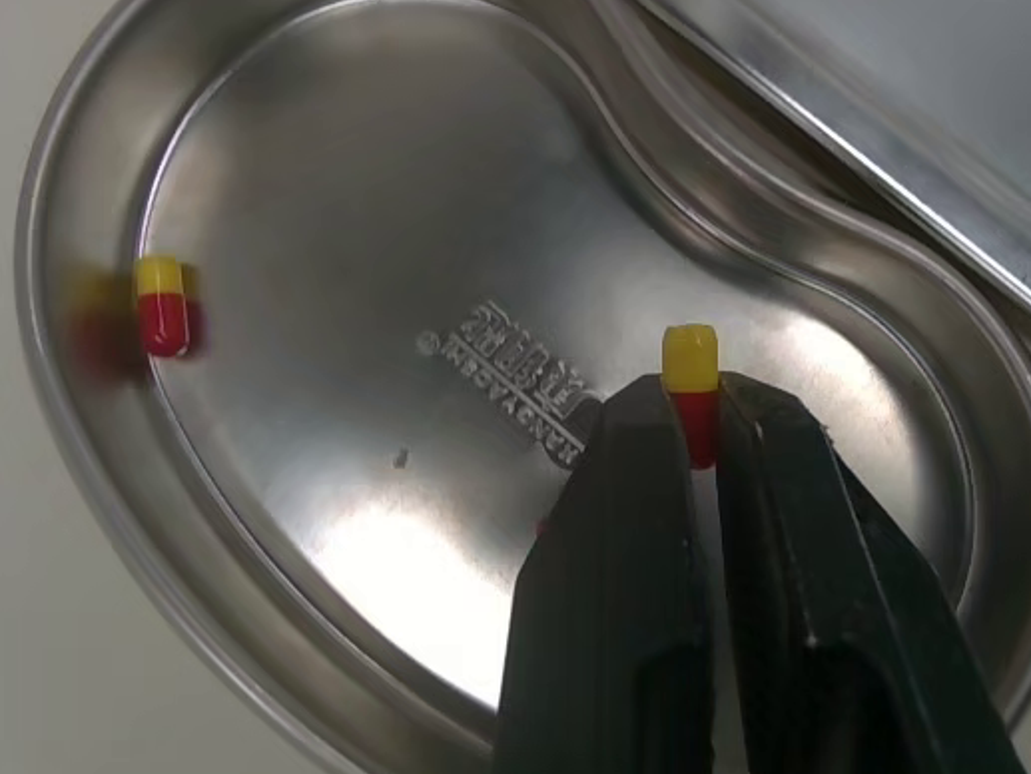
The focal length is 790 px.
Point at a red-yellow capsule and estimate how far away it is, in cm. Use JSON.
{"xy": [158, 274], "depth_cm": 13.4}
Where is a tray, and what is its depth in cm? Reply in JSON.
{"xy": [429, 170], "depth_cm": 14.9}
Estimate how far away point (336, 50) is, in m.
0.15
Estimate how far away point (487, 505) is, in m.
0.14
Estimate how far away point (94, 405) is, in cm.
12.2
